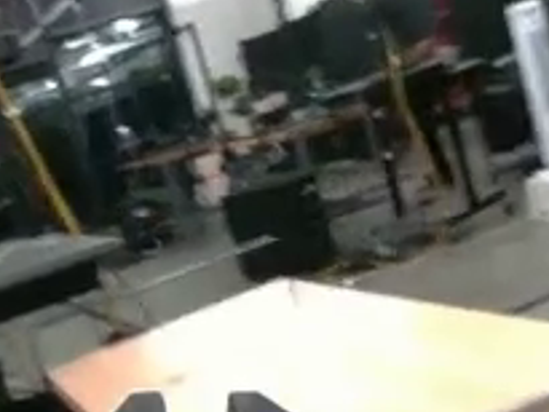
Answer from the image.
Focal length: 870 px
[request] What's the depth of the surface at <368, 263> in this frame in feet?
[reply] 13.2
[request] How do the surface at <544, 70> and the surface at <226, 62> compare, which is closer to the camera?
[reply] surface at <544, 70>
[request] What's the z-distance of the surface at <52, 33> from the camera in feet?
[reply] 15.5
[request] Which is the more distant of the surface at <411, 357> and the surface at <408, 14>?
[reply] surface at <408, 14>
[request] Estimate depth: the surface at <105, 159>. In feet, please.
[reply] 15.5
